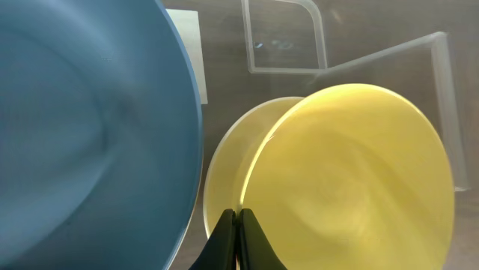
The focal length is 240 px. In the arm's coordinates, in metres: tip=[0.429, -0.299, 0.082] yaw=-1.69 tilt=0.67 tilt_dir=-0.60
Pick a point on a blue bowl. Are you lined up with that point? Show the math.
Blue bowl: pixel (102, 139)
Going straight down, the gripper lands at: (197, 196)
Offset right in the picture ≈ -0.060 m
Offset up in the picture ≈ 0.035 m
Picture right, in the arm's axes = (cos(yaw), sin(yaw)) = (cos(-1.69), sin(-1.69)) = (-0.119, -0.993)
Picture up, in the arm's axes = (-sin(yaw), cos(yaw)) = (0.993, -0.119)
Move = offset right · picture right + offset up · picture up = -0.060 · (-0.119, -0.993) + 0.035 · (0.993, -0.119) = (0.042, 0.055) m
Target = tip + move = (0.429, -0.299) + (0.042, 0.055) = (0.471, -0.244) m
Distance to move = √(0.042² + 0.055²) = 0.069 m
Lined up (within 0.02 m)? 0.069 ≥ 0.02, so no
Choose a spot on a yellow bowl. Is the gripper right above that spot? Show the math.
Yellow bowl: pixel (346, 192)
Going straight down, the gripper lands at: (197, 196)
Offset right in the picture ≈ 0.082 m
Offset up in the picture ≈ 0.007 m
Picture right, in the arm's axes = (cos(yaw), sin(yaw)) = (cos(-1.69), sin(-1.69)) = (-0.119, -0.993)
Picture up, in the arm's axes = (-sin(yaw), cos(yaw)) = (0.993, -0.119)
Move = offset right · picture right + offset up · picture up = 0.082 · (-0.119, -0.993) + 0.007 · (0.993, -0.119) = (-0.003, -0.082) m
Target = tip + move = (0.429, -0.299) + (-0.003, -0.082) = (0.426, -0.381) m
Distance to move = √((-0.003)² + (-0.082)²) = 0.082 m
Lined up (within 0.02 m)? 0.082 ≥ 0.02, so no
